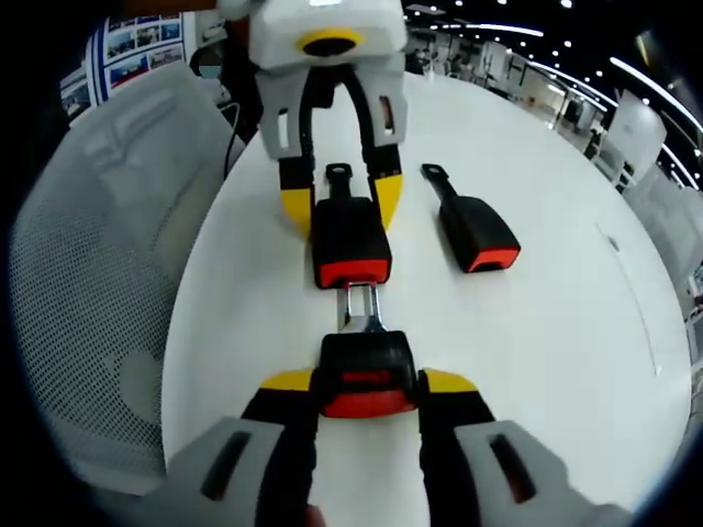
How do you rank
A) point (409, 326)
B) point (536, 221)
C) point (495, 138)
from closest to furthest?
point (409, 326)
point (536, 221)
point (495, 138)

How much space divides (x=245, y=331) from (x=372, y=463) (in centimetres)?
11.2

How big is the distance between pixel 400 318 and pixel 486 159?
0.977ft

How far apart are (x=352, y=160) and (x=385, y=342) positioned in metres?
0.21

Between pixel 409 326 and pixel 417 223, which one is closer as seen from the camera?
pixel 409 326

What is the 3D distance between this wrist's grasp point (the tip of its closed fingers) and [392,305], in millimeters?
48

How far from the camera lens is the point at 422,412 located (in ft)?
0.26

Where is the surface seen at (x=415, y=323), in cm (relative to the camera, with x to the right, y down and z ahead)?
(3.6, 3.5, 14.3)

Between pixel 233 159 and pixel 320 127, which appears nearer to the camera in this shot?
pixel 233 159

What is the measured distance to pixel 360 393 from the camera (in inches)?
3.89

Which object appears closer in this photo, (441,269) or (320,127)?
(441,269)

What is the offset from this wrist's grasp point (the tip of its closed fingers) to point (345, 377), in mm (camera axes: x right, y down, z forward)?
(-11, -10, -23)

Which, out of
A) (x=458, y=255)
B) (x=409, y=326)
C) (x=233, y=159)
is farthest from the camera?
(x=233, y=159)

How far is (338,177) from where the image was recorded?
219 mm

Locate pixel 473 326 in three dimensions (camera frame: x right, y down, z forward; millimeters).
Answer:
(79, 40, 142)

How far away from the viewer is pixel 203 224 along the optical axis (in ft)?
0.61

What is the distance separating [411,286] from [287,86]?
155mm

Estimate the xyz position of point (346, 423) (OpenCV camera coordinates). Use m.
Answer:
(-0.007, 0.085, 0.107)

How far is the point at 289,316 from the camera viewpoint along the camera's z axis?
14.2 centimetres

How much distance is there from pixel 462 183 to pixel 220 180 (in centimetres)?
29.8

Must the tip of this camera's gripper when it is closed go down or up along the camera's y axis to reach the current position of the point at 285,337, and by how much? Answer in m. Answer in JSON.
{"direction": "up", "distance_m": 0.019}

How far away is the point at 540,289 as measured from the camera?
161mm

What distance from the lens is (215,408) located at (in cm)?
10.2

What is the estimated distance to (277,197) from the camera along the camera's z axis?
0.21 metres

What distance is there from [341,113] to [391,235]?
1.042 ft

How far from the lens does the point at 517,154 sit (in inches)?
13.19

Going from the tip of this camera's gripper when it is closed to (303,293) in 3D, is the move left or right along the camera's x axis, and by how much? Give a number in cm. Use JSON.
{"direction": "left", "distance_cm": 4.1}
